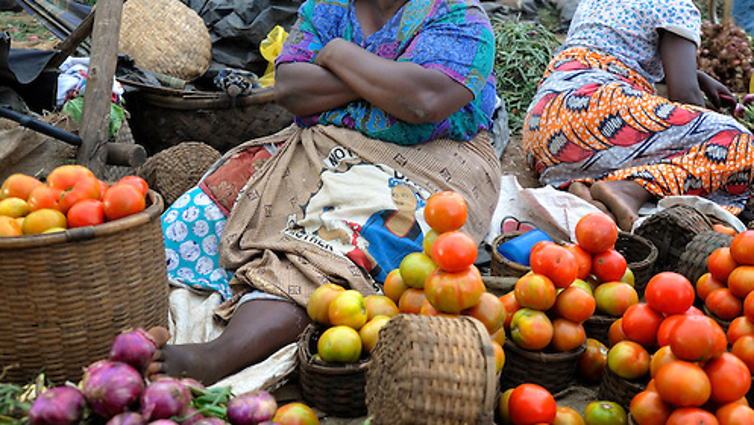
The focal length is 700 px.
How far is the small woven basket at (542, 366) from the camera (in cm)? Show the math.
Edge pixels: (504, 364), (577, 371)
Physical size: about 23.8 cm
Size in pixels = sqrt((577 - 504)^2 + (371 - 364)^2) = 73 px
Distance = focal length * physical size / size in pixels = 700 * 23.8 / 73 = 228.2 cm
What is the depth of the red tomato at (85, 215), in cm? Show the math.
Edge pixels: (66, 214), (104, 214)
Physical size: about 11.2 cm
Size in pixels = 104 - 66 = 38 px
Distance = focal length * physical size / size in pixels = 700 * 11.2 / 38 = 206.3 cm
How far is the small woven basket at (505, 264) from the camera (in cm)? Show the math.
Edge pixels: (509, 234), (509, 277)
Physical size: about 17.3 cm
Size in pixels = 277 - 234 = 43 px
Distance = focal length * physical size / size in pixels = 700 * 17.3 / 43 = 281.6 cm
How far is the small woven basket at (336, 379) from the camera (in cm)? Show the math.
Edge pixels: (326, 326), (326, 415)
Physical size: about 28.4 cm
Size in pixels = 415 - 326 = 89 px
Distance = focal length * physical size / size in pixels = 700 * 28.4 / 89 = 223.4 cm
